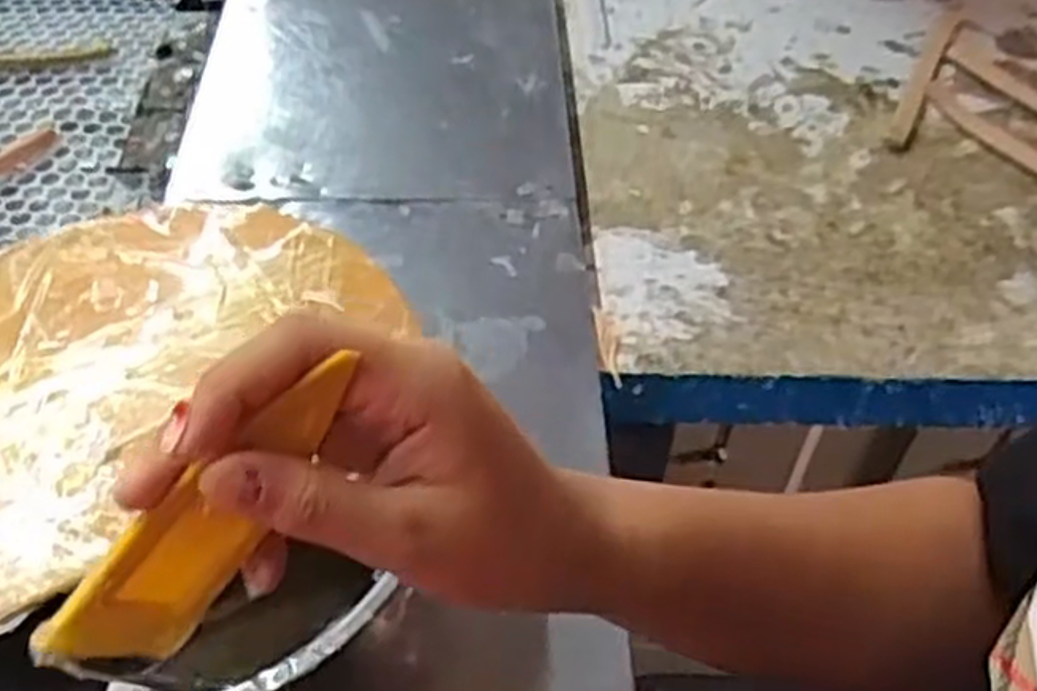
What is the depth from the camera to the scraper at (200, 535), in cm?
29.3
